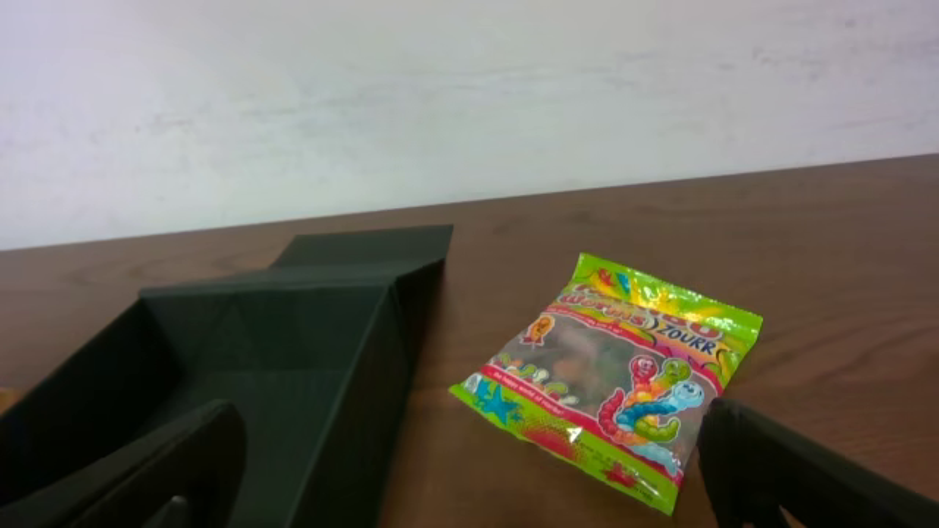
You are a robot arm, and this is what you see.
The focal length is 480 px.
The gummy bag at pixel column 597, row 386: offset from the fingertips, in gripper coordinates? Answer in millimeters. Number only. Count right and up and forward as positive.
[+79, -117, +159]
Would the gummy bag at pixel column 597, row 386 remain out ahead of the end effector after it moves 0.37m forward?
Nope
